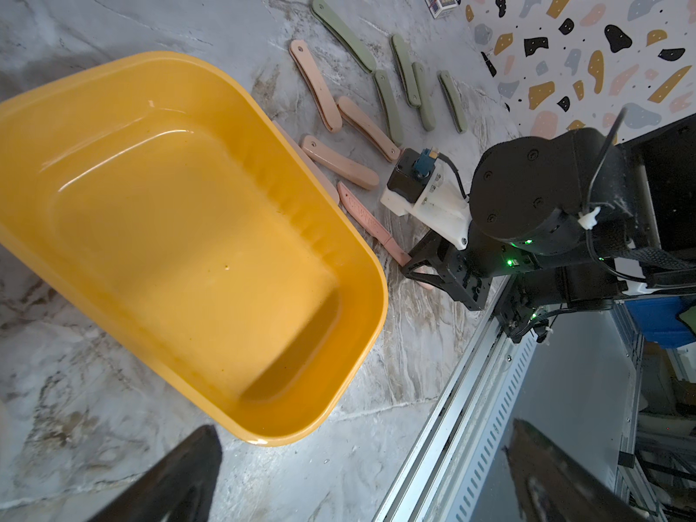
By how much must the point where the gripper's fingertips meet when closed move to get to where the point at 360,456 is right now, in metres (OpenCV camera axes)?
(0.007, 0.130, 0.194)

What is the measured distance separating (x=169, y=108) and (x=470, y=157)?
17.04 inches

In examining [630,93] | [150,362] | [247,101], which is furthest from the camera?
[630,93]

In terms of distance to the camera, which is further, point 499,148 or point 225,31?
point 225,31

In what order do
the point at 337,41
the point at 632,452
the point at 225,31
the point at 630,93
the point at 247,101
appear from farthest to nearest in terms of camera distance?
the point at 632,452 > the point at 630,93 > the point at 337,41 > the point at 225,31 > the point at 247,101

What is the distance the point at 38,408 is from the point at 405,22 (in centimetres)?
57.6

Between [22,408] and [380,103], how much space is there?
16.73 inches

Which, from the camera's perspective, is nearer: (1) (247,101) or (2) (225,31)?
(1) (247,101)

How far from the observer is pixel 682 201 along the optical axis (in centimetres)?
16.0

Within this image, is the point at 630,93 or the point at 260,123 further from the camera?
the point at 630,93

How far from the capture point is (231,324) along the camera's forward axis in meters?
0.244

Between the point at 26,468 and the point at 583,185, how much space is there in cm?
34.6

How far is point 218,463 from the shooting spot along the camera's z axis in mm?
95

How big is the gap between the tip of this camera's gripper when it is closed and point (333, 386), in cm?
13.2

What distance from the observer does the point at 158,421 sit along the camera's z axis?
0.214 metres

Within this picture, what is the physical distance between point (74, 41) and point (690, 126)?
0.411 metres

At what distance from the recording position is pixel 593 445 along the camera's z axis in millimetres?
547

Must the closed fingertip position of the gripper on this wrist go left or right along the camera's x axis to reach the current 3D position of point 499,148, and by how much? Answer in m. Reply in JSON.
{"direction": "right", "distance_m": 0.091}

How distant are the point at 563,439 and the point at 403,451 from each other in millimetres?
379

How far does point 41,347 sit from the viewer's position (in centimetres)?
19.3

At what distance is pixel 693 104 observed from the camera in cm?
46.5

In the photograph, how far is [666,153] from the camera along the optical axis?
16.6cm

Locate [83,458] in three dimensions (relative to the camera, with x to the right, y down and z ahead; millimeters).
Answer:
(-168, 118, 191)

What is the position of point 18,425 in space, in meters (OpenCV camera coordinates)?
(-0.194, 0.091, 0.181)

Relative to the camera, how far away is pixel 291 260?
28.2cm

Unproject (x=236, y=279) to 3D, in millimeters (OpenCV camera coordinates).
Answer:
(-94, 15, 253)

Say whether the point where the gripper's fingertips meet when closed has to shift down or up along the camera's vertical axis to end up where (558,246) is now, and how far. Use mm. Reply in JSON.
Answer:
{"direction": "up", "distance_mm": 61}
